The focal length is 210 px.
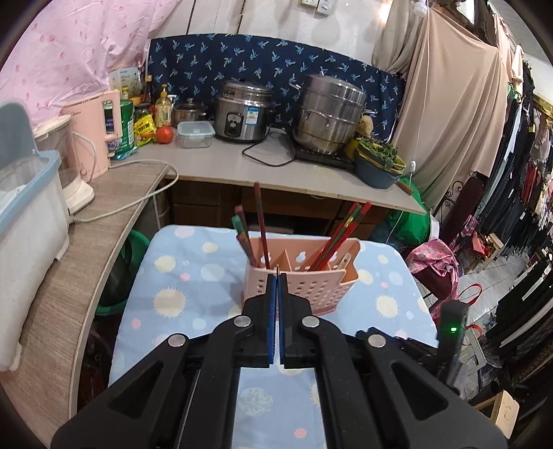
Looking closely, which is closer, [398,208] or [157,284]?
[157,284]

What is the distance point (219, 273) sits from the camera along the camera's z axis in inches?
16.08

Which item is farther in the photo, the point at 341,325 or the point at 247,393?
the point at 341,325

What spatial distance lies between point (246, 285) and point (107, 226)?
12.71 inches

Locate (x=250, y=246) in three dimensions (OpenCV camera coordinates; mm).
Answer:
(-28, 23, 217)

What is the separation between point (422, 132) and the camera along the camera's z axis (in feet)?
3.127

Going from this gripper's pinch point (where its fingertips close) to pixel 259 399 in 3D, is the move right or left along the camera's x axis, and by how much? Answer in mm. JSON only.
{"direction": "left", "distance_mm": 27}

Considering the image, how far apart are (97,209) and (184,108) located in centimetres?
70.5

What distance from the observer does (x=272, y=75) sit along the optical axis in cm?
89.2

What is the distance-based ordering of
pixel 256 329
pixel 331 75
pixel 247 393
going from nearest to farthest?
1. pixel 256 329
2. pixel 247 393
3. pixel 331 75

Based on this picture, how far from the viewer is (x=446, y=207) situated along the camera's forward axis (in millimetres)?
1143

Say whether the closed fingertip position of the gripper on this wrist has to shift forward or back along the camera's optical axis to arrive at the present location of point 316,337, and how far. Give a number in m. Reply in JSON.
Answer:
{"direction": "back", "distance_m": 0.061}

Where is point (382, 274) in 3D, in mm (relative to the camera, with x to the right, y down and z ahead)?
(273, 129, 490)

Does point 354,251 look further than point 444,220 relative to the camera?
No

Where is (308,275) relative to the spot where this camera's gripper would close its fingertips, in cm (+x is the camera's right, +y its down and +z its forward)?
(4.2, 3.3, 14.2)

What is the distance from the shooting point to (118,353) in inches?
8.90

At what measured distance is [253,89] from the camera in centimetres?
72.4

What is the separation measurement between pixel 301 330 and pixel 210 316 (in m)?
0.311

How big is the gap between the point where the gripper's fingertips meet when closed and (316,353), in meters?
0.068

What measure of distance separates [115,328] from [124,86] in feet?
3.221

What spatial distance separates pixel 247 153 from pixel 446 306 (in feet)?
2.581

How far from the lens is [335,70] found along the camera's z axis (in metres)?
0.880

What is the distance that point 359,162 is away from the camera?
0.823 m

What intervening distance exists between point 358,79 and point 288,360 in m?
1.282

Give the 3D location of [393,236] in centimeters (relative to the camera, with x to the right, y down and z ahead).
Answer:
(63.4, 6.7, 103.4)

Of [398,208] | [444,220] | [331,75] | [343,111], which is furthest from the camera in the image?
[444,220]

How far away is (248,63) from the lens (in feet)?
2.733
